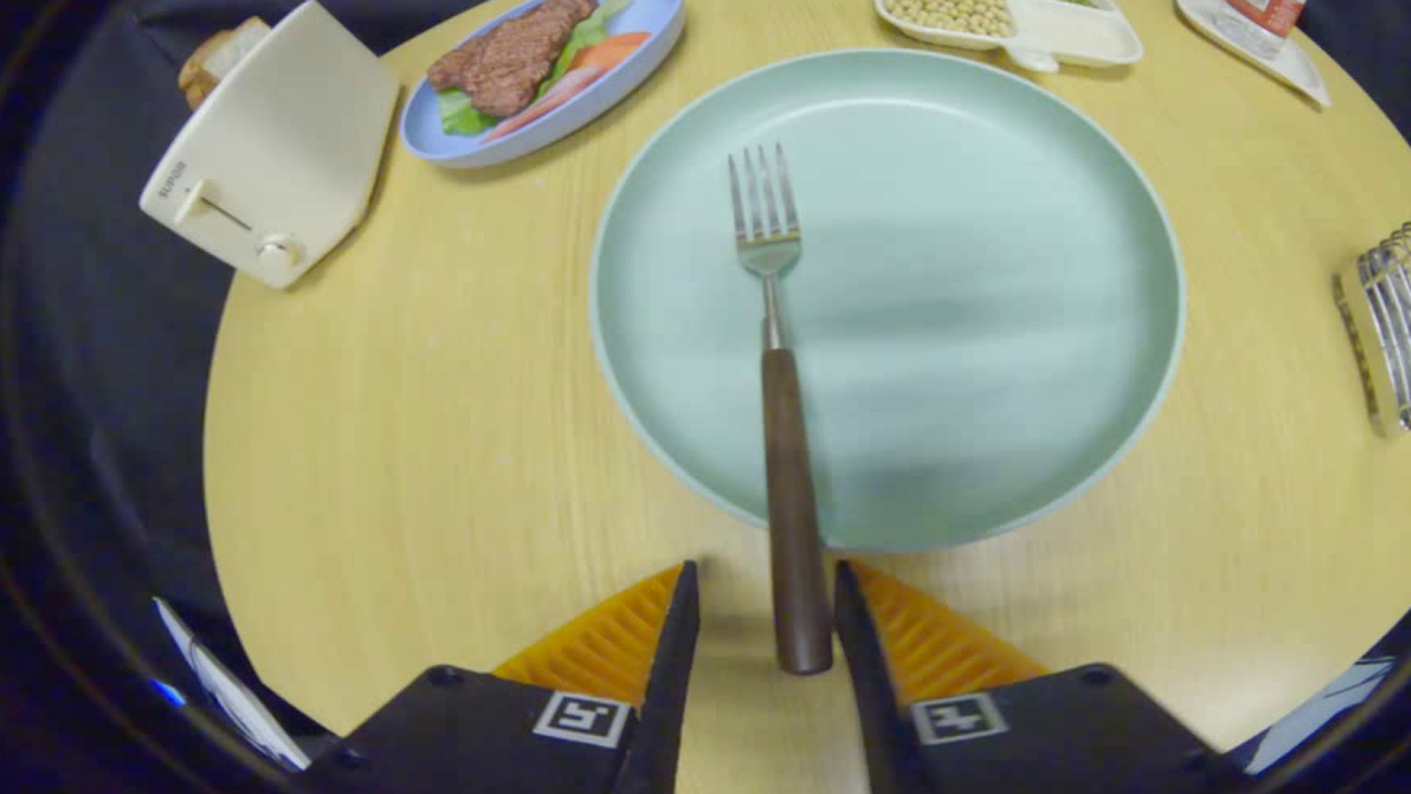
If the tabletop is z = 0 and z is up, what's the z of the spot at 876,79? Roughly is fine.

20 millimetres

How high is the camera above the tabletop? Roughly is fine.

169 millimetres

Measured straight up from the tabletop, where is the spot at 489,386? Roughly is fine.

0 millimetres

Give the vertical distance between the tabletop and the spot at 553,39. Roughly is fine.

29 millimetres

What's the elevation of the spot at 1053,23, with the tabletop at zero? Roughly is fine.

18 millimetres

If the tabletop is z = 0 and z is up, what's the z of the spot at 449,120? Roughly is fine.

19 millimetres

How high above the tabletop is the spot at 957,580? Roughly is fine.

0 millimetres

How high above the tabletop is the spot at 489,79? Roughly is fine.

34 millimetres

